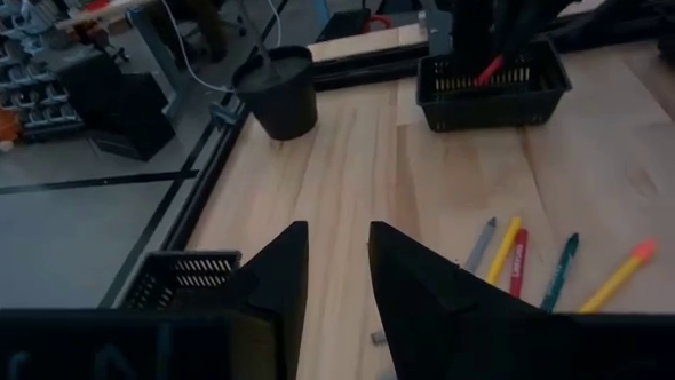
Input: From the camera's view, which side of the red crayon at pixel (521,238) should I push, right or left, to slide it away from the yellow pencil at pixel (643,253)? Return JSON.
Output: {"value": "right"}
Input: Dragging a cursor across the photo from the left edge to the right edge, which would it pass first, the red crayon at pixel (521,238) or the yellow pencil at pixel (643,253)? Return JSON.
Output: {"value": "the red crayon"}
